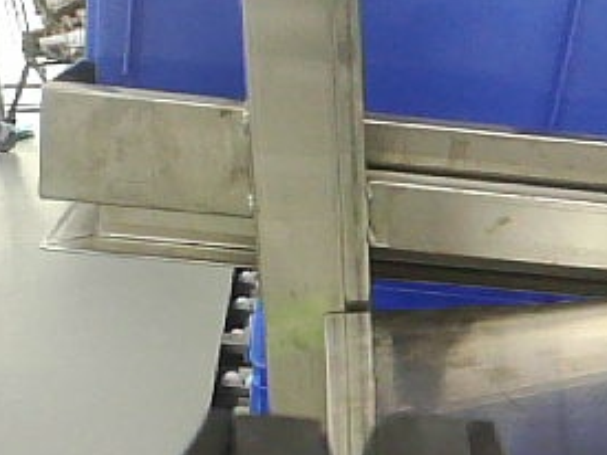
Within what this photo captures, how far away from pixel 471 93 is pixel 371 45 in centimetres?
7.4

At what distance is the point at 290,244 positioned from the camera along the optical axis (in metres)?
0.600

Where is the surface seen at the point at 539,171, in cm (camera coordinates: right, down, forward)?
(14.1, -3.3, 65.1)

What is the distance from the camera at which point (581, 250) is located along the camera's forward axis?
619mm

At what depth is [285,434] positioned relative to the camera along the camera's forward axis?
10.9cm

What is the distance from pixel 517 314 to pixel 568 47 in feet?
0.700

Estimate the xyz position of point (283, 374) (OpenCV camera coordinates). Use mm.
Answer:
(-11, 84, 625)

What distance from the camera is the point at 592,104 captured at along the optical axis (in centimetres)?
73.1

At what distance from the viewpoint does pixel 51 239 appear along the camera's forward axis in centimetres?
65.9

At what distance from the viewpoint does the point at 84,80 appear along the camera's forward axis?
704 millimetres

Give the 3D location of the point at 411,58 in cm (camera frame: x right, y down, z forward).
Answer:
(7.0, -11.0, 71.2)

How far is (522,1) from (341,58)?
7.48 inches

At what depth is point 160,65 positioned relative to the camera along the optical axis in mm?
701

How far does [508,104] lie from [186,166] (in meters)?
0.229

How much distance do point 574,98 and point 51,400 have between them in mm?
1560

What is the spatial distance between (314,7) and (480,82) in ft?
0.635

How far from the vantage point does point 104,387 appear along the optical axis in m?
2.129

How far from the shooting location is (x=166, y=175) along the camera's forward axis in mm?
637
